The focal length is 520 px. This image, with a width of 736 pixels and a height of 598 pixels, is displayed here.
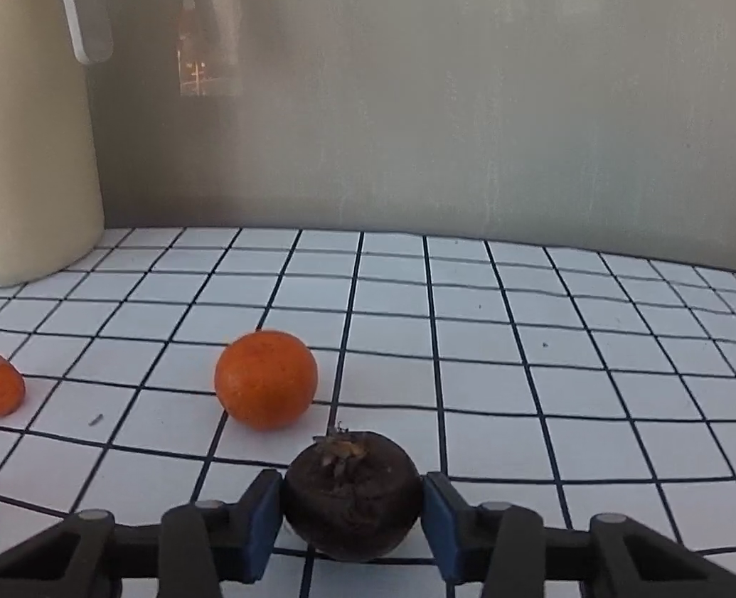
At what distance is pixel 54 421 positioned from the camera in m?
0.216

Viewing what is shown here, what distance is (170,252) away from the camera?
37.9 centimetres

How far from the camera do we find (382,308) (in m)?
0.318

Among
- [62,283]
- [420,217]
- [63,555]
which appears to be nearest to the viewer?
[63,555]

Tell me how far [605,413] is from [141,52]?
429 millimetres

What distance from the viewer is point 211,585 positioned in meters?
0.064

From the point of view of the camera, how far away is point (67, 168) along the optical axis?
33.1cm

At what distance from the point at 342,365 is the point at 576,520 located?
0.449ft

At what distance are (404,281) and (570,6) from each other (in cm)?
26.1

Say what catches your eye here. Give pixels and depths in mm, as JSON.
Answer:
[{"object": "cream jug", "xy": [9, 110], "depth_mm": 280}, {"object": "dark brown round fruit", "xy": [352, 495], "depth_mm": 126}, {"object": "checked tablecloth", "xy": [614, 372], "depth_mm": 270}]

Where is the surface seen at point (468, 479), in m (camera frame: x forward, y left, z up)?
(0.202, -0.041, -0.072)

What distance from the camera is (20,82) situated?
0.278m

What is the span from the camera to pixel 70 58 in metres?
0.308

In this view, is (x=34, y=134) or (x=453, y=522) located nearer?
(x=453, y=522)

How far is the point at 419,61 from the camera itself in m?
0.385

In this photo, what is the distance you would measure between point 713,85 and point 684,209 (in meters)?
0.120

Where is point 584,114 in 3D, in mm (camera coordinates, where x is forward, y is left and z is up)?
(392, -176, 155)

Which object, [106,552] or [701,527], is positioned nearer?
[106,552]
